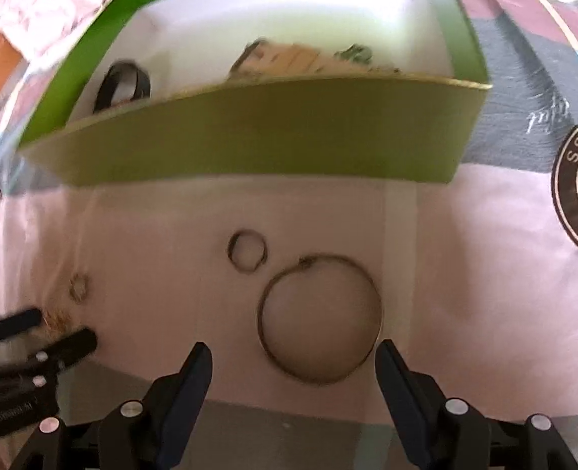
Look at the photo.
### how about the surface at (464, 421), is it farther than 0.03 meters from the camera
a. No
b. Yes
b. Yes

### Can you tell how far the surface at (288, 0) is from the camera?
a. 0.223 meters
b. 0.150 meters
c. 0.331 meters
a. 0.223 meters

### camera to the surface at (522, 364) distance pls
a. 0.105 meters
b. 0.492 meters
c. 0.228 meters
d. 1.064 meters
a. 0.105 meters

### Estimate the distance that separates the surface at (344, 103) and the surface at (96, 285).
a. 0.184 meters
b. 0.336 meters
a. 0.184 meters

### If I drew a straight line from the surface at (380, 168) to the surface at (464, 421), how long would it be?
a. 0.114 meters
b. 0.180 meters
a. 0.114 meters

